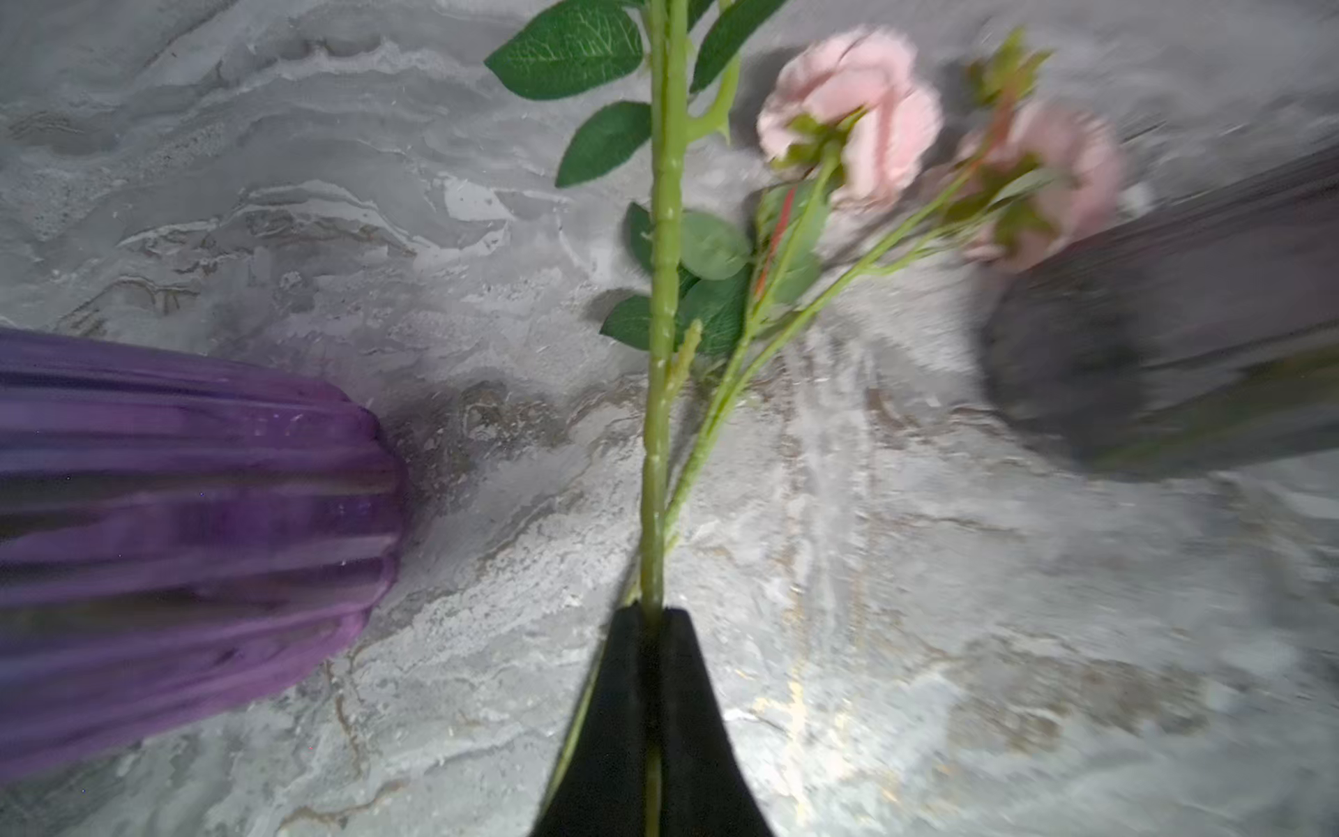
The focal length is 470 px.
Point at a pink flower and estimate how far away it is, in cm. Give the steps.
Position in the image: (851, 101)
Edges: (786, 63), (921, 156)
Apparent span = sqrt((921 - 786)**2 + (156 - 63)**2) = 164 px
Actual span ~ 7.3 cm
Distance from the camera = focal length * actual span / apparent span = 470 * 7.3 / 164 = 20.9 cm
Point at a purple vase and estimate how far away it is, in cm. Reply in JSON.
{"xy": [182, 522], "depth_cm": 10.5}
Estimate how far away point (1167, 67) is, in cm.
28.1
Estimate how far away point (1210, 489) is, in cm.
22.8
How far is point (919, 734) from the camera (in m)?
0.196
